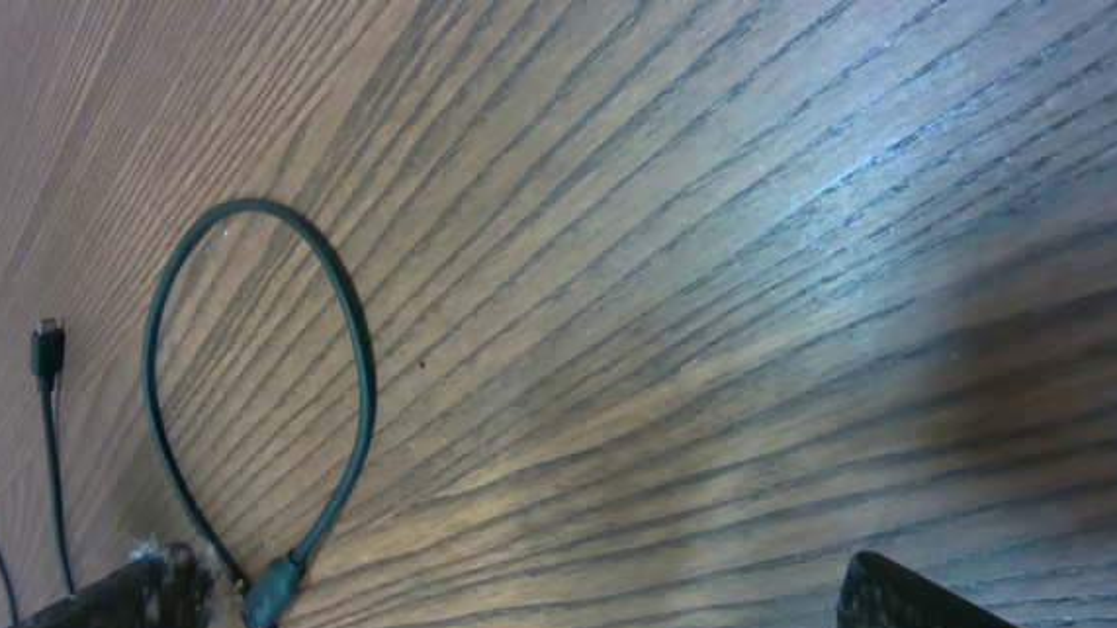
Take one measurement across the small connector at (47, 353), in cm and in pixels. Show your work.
Real size ≈ 3.4 cm
Edges: (47, 319), (47, 384)
Apparent size = 384 − 319 = 65 px
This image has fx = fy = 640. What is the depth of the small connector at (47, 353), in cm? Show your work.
Depth = focal length × real size / apparent size = 640 × 3.4 / 65 = 33.5 cm
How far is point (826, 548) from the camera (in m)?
0.13
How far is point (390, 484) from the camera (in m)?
0.20
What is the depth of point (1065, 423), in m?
0.10
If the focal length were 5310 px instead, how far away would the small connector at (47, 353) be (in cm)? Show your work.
Depth = focal length × real size / apparent size = 5310 × 3.4 / 65 = 277.8 cm
